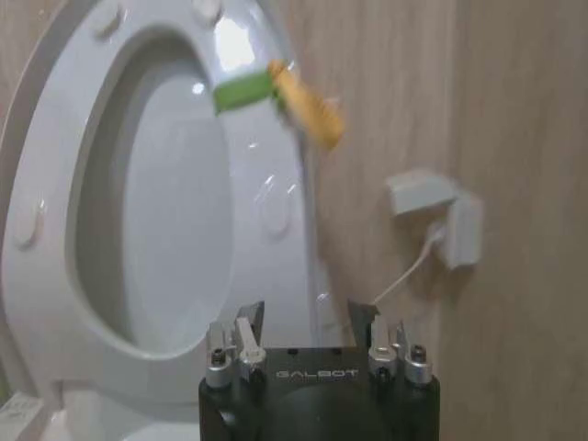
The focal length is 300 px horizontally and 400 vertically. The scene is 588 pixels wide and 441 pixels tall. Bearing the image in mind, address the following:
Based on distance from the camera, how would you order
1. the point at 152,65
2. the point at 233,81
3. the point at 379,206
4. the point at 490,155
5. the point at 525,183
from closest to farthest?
the point at 233,81 < the point at 152,65 < the point at 525,183 < the point at 490,155 < the point at 379,206

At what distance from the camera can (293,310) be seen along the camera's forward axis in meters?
0.32

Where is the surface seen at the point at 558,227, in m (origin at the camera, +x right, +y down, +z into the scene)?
(0.342, 0.002, 0.389)

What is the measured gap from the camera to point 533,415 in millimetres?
444

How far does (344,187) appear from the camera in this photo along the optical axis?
0.68 meters

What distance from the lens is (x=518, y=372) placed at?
0.47 m

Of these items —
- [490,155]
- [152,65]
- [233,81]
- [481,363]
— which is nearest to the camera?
[233,81]

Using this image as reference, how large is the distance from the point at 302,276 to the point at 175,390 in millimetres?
195

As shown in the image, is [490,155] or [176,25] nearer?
[176,25]

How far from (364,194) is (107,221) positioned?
0.50m

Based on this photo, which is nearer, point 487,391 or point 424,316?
point 487,391

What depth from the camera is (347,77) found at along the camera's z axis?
634 mm

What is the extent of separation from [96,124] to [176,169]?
10.4cm

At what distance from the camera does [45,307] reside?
35.5 centimetres

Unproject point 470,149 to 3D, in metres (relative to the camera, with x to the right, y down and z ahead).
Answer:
(0.329, -0.108, 0.564)

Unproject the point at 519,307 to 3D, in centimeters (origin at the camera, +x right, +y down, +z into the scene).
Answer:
(34.6, 9.5, 46.1)

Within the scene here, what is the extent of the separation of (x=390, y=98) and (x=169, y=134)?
45.4cm

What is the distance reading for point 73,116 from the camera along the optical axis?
1.201ft

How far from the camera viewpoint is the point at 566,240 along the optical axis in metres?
0.38

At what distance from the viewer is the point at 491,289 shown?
0.53 metres

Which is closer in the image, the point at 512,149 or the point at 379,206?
the point at 512,149

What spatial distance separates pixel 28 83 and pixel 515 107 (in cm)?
66.4

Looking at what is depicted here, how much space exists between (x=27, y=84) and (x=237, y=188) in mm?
283
